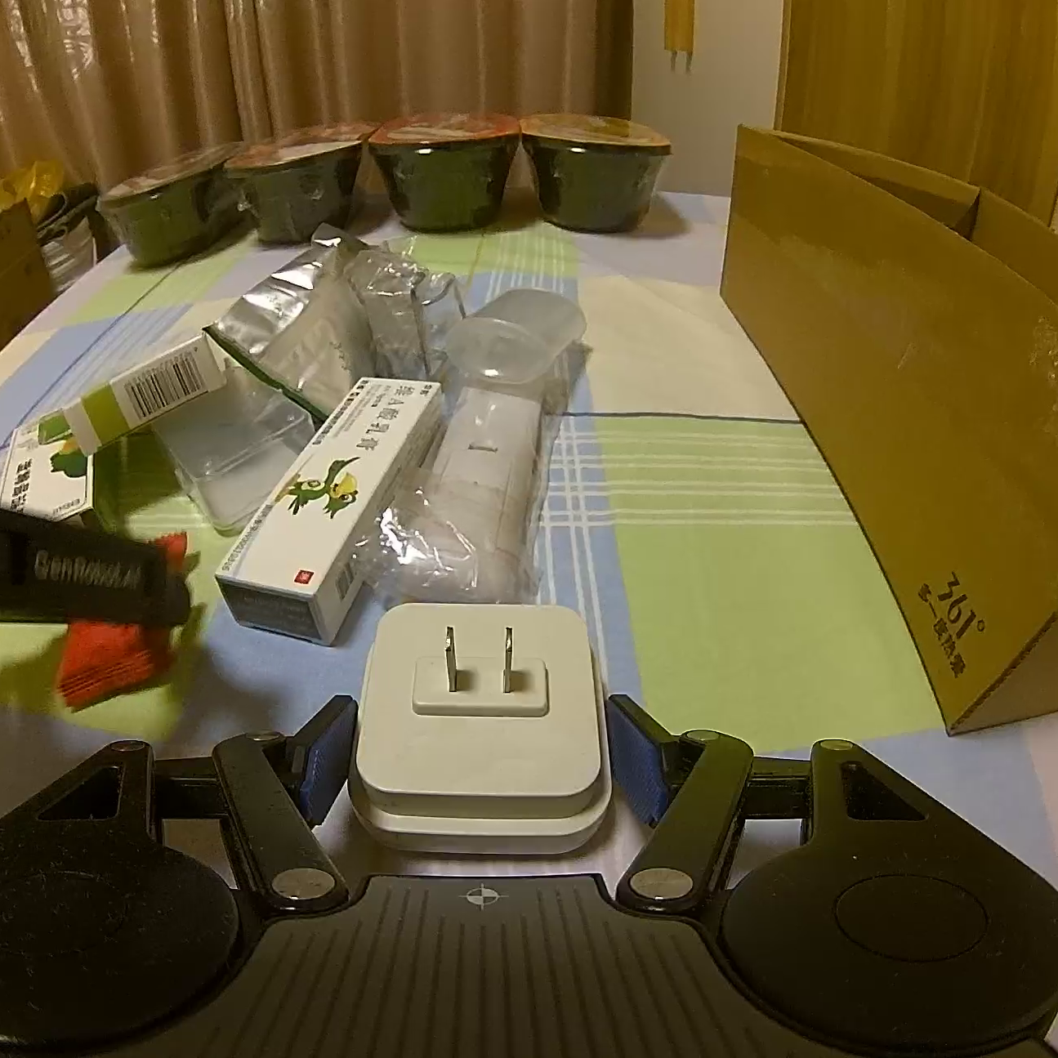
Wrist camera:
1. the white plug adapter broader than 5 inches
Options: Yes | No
No
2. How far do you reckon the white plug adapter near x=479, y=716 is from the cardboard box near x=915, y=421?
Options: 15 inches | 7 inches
7 inches
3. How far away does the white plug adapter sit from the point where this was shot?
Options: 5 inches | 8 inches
5 inches
